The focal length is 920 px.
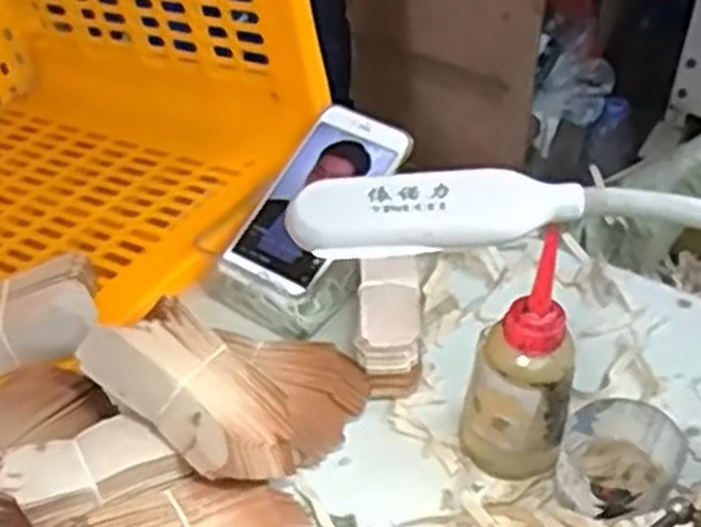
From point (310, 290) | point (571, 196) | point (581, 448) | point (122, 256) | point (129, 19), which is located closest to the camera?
point (571, 196)

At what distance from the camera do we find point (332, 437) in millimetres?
568

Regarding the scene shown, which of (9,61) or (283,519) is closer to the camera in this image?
(283,519)

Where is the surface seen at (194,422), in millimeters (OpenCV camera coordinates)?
(-85, 87, 496)

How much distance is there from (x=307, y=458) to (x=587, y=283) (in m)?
0.253

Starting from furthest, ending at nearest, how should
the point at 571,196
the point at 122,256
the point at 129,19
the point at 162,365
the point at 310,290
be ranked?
the point at 129,19, the point at 122,256, the point at 310,290, the point at 162,365, the point at 571,196

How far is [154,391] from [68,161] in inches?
15.42

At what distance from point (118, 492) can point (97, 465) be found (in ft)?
0.064

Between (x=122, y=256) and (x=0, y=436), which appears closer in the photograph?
(x=0, y=436)

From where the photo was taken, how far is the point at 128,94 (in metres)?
0.920

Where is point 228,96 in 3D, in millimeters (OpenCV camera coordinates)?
(-106, -143, 816)

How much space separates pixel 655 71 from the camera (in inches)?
86.17

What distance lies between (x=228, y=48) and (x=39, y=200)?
205 mm

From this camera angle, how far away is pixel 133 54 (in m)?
0.871

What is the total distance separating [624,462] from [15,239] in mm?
499

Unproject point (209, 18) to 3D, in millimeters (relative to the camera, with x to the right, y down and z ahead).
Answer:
(-114, -197, 770)

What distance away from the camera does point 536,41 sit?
170.2 centimetres

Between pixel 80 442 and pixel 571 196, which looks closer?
pixel 571 196

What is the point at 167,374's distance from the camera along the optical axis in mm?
493

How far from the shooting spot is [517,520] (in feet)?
1.756

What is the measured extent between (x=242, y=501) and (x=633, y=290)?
1.091 feet

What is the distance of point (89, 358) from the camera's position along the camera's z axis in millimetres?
510

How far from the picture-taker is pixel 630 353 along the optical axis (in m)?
0.624
